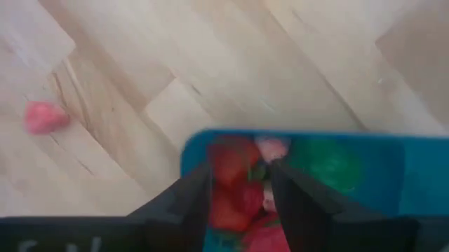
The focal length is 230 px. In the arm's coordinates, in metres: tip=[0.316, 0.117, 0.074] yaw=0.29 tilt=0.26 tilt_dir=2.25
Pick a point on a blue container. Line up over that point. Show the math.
Blue container: pixel (403, 187)
Where the gripper would land: (245, 141)
Gap right in the picture ~ 0.132 m
Gap up in the picture ~ -0.043 m
Picture right, in the arm's axes = (cos(yaw), sin(yaw)) = (cos(0.29), sin(0.29)) = (0.958, 0.286)
Picture up, in the arm's axes = (-sin(yaw), cos(yaw)) = (-0.286, 0.958)
Move = gap right * picture right + gap up * picture up = 0.132 * (0.958, 0.286) + (-0.043) * (-0.286, 0.958) = (0.139, -0.003) m
New position = tip + move = (0.316, 0.117) + (0.139, -0.003) = (0.455, 0.114) m
Distance to move = sqrt(0.139**2 + (-0.003)**2) = 0.139 m
Lined up before the move (within 0.02 m)? 0.139 >= 0.02, so no
